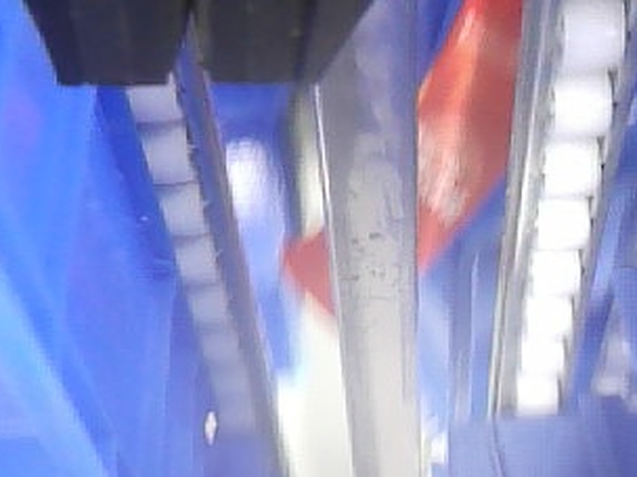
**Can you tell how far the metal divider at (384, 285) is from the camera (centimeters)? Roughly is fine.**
49cm.

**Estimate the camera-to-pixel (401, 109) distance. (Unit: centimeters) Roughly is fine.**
41cm.

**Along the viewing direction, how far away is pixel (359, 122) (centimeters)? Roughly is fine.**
41cm.

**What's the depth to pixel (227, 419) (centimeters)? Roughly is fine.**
59cm.

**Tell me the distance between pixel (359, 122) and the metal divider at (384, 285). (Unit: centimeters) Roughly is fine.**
11cm.

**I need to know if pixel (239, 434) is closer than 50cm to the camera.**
No.

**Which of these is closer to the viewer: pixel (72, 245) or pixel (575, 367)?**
Pixel (72, 245).

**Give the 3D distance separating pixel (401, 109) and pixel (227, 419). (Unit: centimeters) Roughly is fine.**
26cm.

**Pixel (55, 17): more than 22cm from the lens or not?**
No.

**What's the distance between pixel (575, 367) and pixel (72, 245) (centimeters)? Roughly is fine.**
32cm.

